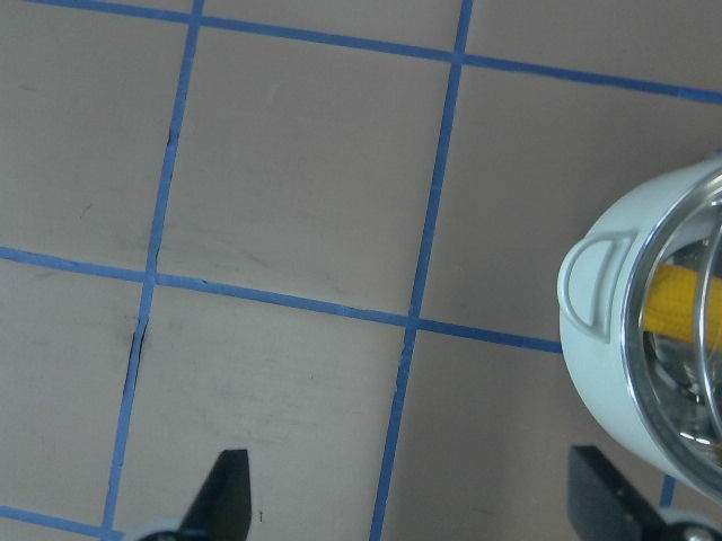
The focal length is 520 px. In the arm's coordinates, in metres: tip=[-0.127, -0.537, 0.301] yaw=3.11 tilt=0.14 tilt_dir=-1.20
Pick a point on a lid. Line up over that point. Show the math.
Lid: pixel (672, 315)
Spot straight below the gripper: (397, 345)
Error right in the image ≈ 0.188 m
Error up in the image ≈ 0.030 m
Image right, in the arm's axes = (cos(yaw), sin(yaw)) = (cos(3.11), sin(3.11)) = (-1.000, 0.032)
Image up, in the arm's axes = (-sin(yaw), cos(yaw)) = (-0.032, -1.000)
Move = error right * image right + error up * image up = 0.188 * (-1.000, 0.032) + 0.030 * (-0.032, -1.000) = (-0.189, -0.024) m
New position = tip + move = (-0.127, -0.537) + (-0.189, -0.024) = (-0.316, -0.561) m
Distance to move = sqrt((-0.189)^2 + (-0.024)^2) = 0.191 m
Lined up before moving (within 0.02 m)? 0.191 >= 0.02, so no
